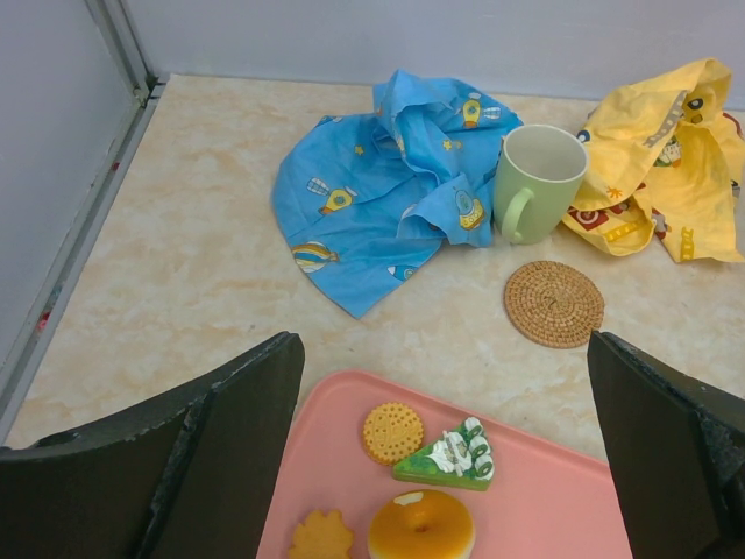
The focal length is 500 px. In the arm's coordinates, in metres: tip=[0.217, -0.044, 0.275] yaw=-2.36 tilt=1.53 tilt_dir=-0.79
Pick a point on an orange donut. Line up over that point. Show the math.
Orange donut: at (423, 529)
Where the gripper would land: (407, 519)
Gap right in the picture ≈ 0.010 m
Gap up in the picture ≈ -0.006 m
Picture right, in the arm's axes = (cos(yaw), sin(yaw)) = (cos(-2.36), sin(-2.36)) = (-0.710, -0.704)
Picture up, in the arm's axes = (-sin(yaw), cos(yaw)) = (0.704, -0.710)
Move = gap right × picture right + gap up × picture up = 0.010 × (-0.710, -0.704) + (-0.006) × (0.704, -0.710) = (-0.011, -0.003) m
New position = tip + move = (0.217, -0.044) + (-0.011, -0.003) = (0.206, -0.047) m
Distance to move = √((-0.011)² + (-0.003)²) = 0.011 m
Already lined up (within 0.02 m)? 0.011 < 0.02, so yes
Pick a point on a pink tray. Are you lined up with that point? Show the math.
Pink tray: at (546, 511)
Where the gripper would land: (407, 519)
Gap right in the picture ≈ 0.105 m
Gap up in the picture ≈ 0.016 m
Picture right, in the arm's axes = (cos(yaw), sin(yaw)) = (cos(-2.36), sin(-2.36)) = (-0.710, -0.704)
Picture up, in the arm's axes = (-sin(yaw), cos(yaw)) = (0.704, -0.710)
Move = gap right × picture right + gap up × picture up = 0.105 × (-0.710, -0.704) + 0.016 × (0.704, -0.710) = (-0.063, -0.085) m
New position = tip + move = (0.217, -0.044) + (-0.063, -0.085) = (0.154, -0.129) m
Distance to move = √((-0.063)² + (-0.085)²) = 0.106 m
Lined up (within 0.02 m)? 0.106 ≥ 0.02, so no
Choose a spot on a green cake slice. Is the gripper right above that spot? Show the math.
Green cake slice: at (454, 462)
Where the gripper would land: (407, 519)
Gap right in the picture ≈ 0.031 m
Gap up in the picture ≈ 0.037 m
Picture right, in the arm's axes = (cos(yaw), sin(yaw)) = (cos(-2.36), sin(-2.36)) = (-0.710, -0.704)
Picture up, in the arm's axes = (-sin(yaw), cos(yaw)) = (0.704, -0.710)
Move = gap right × picture right + gap up × picture up = 0.031 × (-0.710, -0.704) + 0.037 × (0.704, -0.710) = (0.004, -0.048) m
New position = tip + move = (0.217, -0.044) + (0.004, -0.048) = (0.221, -0.092) m
Distance to move = √(0.004² + (-0.048)²) = 0.048 m
Lined up (within 0.02 m)? 0.048 ≥ 0.02, so no
